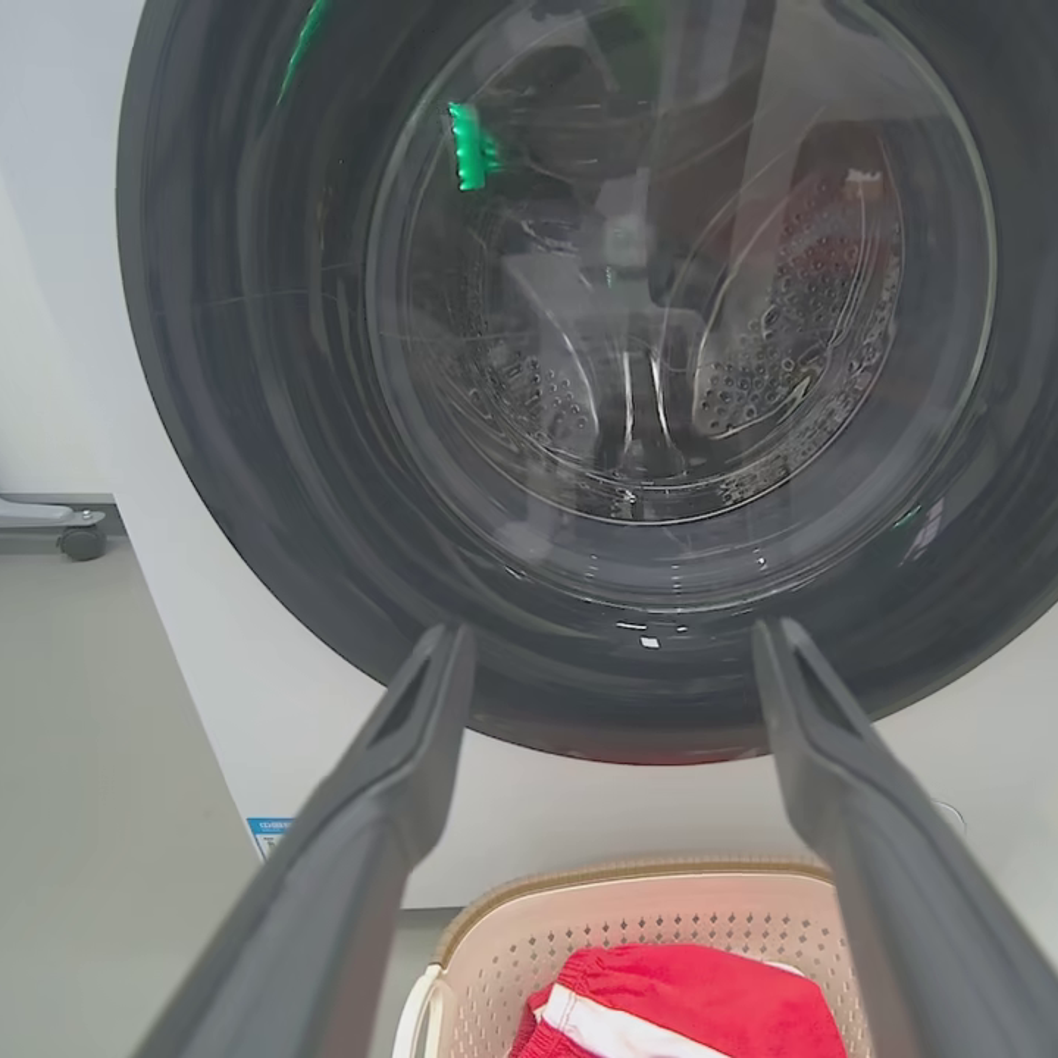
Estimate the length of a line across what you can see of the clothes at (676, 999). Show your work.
Physical span ≈ 16.6 cm
Edges: (526, 999), (826, 999)
Span in pixels = 826 − 526 = 300 px
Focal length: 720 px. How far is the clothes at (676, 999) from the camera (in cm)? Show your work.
Depth = focal length × physical span / span in pixels = 720 × 16.6 / 300 = 39.8 cm
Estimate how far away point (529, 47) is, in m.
0.280
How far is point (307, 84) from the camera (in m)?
0.260
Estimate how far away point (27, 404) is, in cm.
85.8
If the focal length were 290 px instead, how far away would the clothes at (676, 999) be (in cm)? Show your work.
Depth = focal length × physical span / span in pixels = 290 × 16.6 / 300 = 16.0 cm
